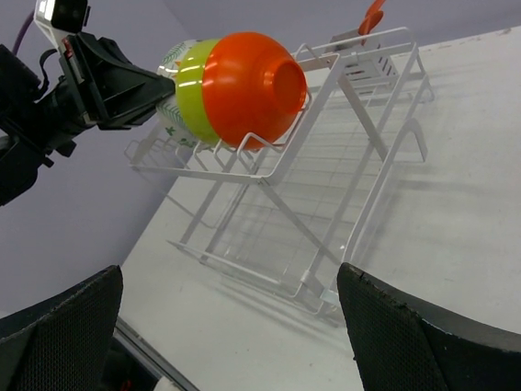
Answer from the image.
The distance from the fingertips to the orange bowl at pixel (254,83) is 20.7 cm.
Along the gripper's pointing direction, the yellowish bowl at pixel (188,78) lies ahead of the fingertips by 23.5 cm.
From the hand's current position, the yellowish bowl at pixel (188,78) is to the left.
